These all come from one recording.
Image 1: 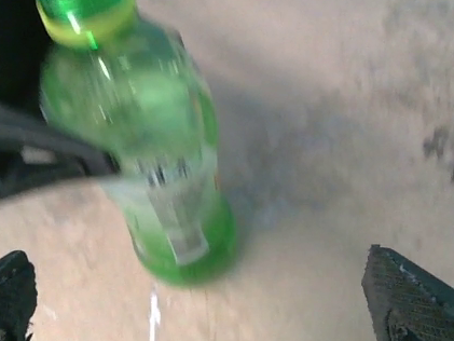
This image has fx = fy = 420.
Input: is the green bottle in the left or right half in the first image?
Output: Left
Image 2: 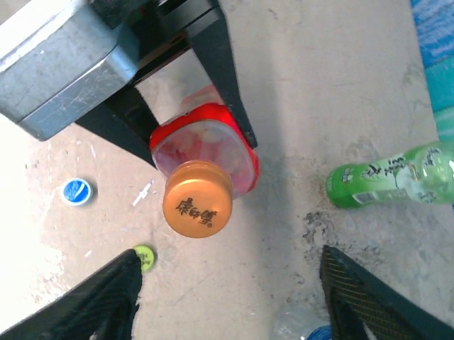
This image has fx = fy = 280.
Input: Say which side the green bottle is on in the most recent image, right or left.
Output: Right
